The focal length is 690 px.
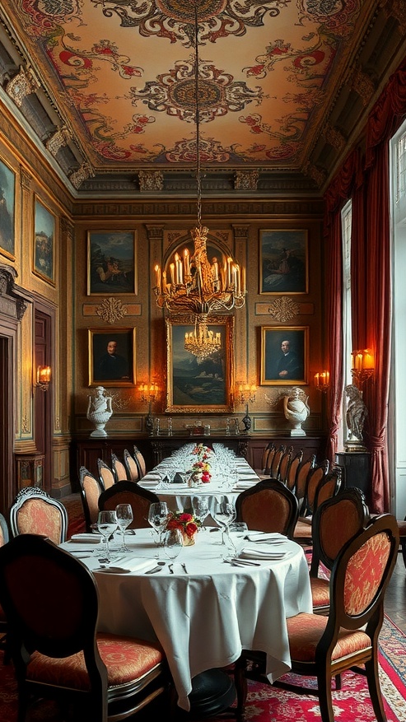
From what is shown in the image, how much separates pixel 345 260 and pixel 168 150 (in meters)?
3.78

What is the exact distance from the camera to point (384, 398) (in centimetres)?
899

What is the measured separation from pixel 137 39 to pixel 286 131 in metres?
3.83

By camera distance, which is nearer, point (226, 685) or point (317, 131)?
point (226, 685)

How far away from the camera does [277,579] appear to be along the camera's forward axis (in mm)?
3376

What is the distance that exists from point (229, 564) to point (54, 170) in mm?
9903

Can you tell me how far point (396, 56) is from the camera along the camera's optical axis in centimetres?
805

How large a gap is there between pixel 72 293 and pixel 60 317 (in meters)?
0.68

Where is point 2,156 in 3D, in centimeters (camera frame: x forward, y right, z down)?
(918, -269, -273)

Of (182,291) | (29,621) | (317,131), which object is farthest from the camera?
(317,131)

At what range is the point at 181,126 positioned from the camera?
37.7ft

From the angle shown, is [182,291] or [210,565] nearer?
[210,565]

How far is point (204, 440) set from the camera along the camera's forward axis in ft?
42.3

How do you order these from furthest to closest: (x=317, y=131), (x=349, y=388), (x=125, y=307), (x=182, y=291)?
(x=125, y=307), (x=317, y=131), (x=349, y=388), (x=182, y=291)

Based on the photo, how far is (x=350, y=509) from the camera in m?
4.19

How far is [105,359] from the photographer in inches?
530

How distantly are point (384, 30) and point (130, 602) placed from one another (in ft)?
23.9

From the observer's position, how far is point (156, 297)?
44.0ft

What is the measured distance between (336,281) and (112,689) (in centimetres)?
1008

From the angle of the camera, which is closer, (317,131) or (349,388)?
(349,388)

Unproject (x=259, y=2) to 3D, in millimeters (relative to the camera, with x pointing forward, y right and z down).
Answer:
(7786, 642, -4059)

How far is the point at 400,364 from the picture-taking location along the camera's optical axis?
9.11 meters

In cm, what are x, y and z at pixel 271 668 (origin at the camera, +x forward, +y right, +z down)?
(331, 33, 148)
